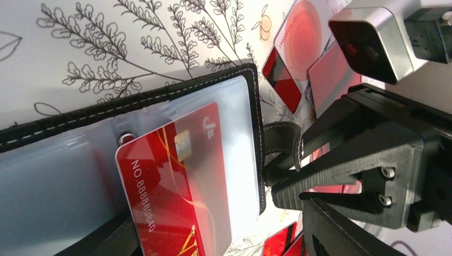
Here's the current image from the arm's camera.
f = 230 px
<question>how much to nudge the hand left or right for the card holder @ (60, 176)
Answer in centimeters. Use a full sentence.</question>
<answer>The lateral shift required before the jaws line up with the card holder @ (60, 176) is 5.4cm to the left.</answer>
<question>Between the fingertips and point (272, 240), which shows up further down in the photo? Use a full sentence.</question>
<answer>In the photo, point (272, 240) appears further down.</answer>
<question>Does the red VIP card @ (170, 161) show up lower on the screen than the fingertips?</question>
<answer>No.</answer>
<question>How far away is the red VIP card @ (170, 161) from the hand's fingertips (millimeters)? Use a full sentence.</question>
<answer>The distance separating the red VIP card @ (170, 161) from the fingertips is 32mm.</answer>
